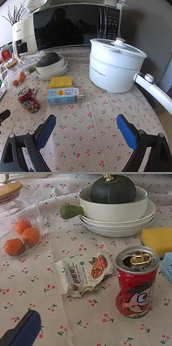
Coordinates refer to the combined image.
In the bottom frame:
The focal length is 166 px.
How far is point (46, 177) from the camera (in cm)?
40.2
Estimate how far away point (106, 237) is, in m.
0.339
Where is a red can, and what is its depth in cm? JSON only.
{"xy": [137, 282], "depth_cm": 16.4}
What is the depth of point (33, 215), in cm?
31.1
